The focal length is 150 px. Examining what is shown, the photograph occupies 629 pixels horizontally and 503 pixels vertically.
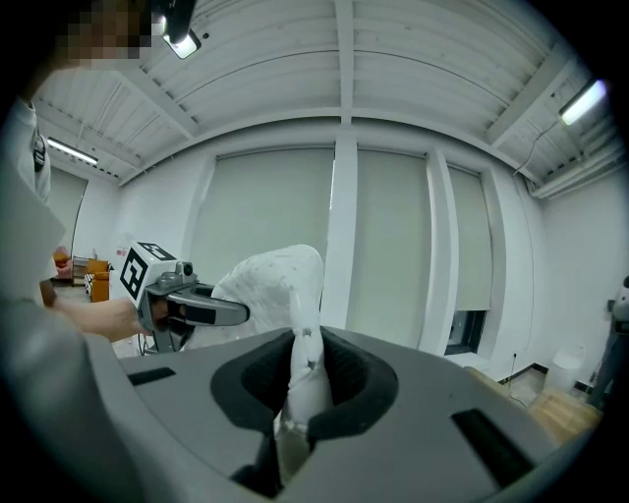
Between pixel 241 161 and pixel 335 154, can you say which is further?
pixel 241 161

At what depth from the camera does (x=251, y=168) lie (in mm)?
1486

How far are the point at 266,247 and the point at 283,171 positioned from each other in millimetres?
813

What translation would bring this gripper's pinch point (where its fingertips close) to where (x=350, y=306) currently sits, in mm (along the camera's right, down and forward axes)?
(330, 392, 1087)

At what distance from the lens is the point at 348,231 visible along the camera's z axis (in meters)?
1.124

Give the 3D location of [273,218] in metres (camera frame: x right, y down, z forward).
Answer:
(-0.371, -0.338, 1.383)

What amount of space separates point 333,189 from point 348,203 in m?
0.182

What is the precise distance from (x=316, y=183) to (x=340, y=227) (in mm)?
558

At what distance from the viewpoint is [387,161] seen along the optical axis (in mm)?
1270

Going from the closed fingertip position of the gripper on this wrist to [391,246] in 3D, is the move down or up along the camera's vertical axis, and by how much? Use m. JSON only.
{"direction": "up", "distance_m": 0.118}

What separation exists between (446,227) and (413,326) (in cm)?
91.3

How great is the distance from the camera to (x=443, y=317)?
35.49 inches

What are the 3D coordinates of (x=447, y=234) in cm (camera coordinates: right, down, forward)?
(113.3, -16.1, 97.9)

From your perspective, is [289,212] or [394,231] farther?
[289,212]

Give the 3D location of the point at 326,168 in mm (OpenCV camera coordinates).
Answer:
(147, -853, 1361)

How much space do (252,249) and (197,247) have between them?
77.9 cm

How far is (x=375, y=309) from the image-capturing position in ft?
3.806

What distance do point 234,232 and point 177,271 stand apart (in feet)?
4.645

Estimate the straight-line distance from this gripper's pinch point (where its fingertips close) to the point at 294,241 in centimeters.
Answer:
125.0

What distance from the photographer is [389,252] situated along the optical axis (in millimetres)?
1191

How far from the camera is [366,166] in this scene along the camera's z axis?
1295 mm

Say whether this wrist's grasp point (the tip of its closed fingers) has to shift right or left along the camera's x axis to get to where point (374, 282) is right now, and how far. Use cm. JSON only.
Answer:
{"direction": "right", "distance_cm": 53.8}

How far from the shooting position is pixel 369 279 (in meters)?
1.194

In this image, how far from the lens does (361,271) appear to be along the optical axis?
121.0cm

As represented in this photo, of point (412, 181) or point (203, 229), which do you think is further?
point (203, 229)
